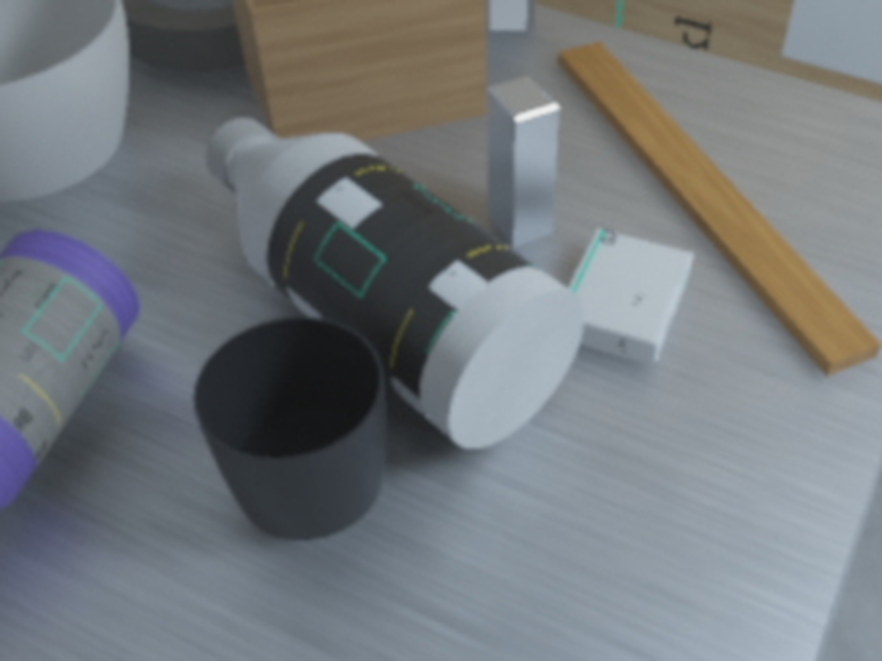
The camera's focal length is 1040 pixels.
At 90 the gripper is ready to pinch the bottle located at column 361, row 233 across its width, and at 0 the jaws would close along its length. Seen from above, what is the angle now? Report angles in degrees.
45
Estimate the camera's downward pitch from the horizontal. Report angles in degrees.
47
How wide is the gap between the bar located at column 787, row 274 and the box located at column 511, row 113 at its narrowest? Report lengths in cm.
6.3
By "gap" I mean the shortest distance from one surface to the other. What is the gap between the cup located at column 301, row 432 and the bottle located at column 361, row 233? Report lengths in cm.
0.6
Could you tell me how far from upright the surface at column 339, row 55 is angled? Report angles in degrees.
0
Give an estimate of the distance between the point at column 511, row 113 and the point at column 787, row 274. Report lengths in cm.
13.6
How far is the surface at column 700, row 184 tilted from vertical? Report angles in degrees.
89
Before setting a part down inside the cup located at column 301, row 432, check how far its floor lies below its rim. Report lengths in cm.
4.6
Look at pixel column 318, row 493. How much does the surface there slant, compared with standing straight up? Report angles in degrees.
4
